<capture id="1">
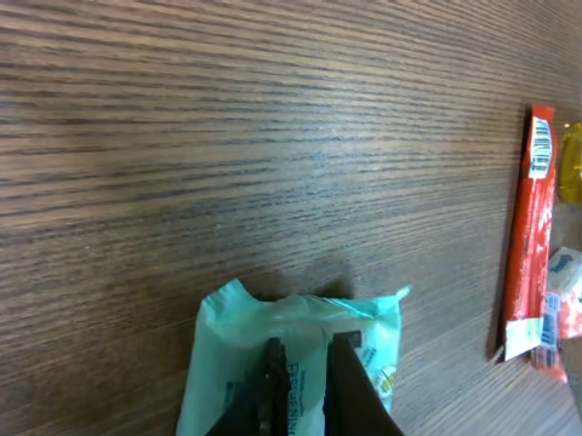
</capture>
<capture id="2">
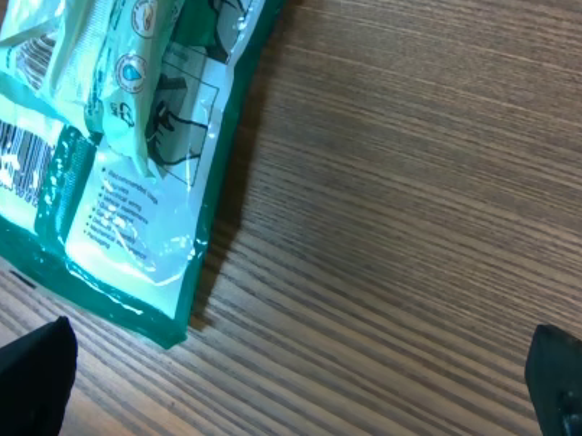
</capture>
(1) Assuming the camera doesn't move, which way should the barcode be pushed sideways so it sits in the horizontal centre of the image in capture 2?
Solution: right
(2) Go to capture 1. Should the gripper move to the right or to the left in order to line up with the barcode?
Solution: right
